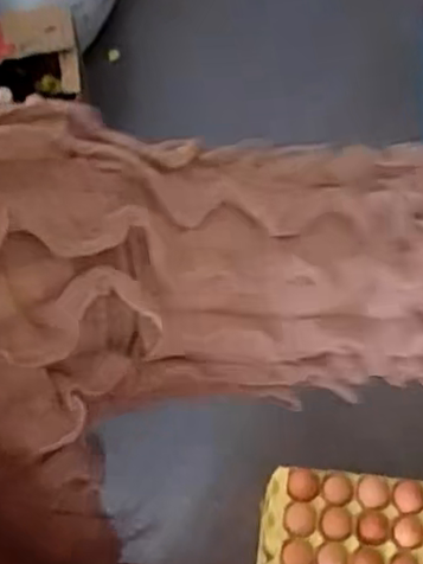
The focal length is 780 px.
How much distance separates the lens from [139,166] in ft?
0.76

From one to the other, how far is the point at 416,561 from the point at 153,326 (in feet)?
3.21

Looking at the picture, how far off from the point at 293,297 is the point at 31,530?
11.2 cm

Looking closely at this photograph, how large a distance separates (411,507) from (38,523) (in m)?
0.99

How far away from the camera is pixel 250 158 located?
0.28 metres

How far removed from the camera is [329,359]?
290 mm

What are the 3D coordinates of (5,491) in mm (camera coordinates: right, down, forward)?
(-49, 50, 194)

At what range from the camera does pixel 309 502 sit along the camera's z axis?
1.12 meters

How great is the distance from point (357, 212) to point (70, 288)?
0.12 m

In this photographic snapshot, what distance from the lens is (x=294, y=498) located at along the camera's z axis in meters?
1.13

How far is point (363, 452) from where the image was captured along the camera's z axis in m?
1.55

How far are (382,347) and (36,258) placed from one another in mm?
158

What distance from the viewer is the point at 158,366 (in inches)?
9.56

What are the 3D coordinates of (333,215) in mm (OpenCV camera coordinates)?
(45, -25, 286)

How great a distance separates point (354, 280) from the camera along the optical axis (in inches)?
10.56

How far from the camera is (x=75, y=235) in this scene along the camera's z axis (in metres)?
0.21

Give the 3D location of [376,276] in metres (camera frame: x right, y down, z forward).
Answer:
(0.058, -0.002, 0.271)
